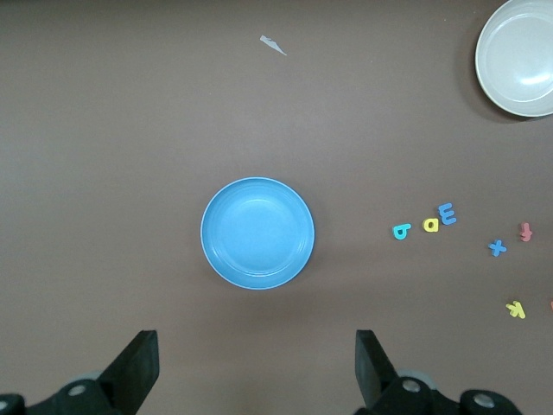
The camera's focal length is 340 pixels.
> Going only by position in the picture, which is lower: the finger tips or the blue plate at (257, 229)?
The finger tips are lower in the picture.
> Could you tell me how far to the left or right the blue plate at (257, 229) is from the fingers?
Roughly 0.028 metres to the left for the blue plate at (257, 229).
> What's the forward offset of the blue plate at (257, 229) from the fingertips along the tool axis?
0.434 metres or so.
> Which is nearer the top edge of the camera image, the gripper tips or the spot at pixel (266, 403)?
The gripper tips are nearer the top of the camera image than the spot at pixel (266, 403).
